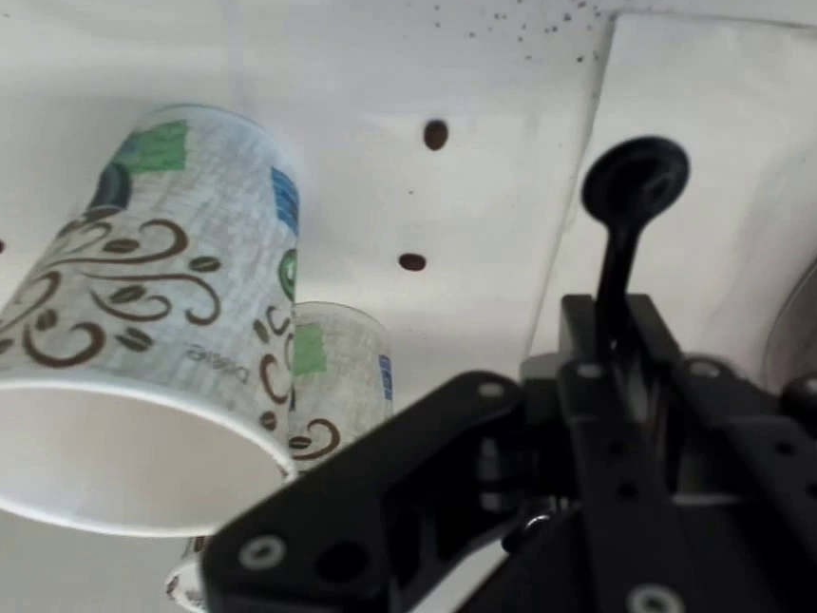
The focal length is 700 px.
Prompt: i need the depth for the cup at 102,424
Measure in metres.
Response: 0.210

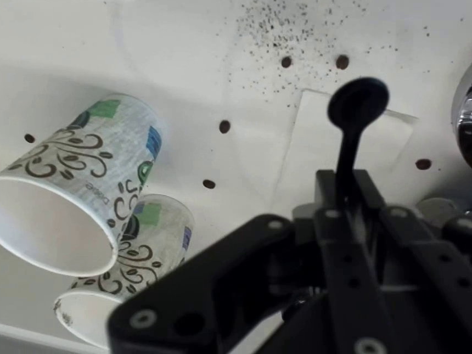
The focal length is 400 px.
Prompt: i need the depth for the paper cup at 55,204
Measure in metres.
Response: 0.277

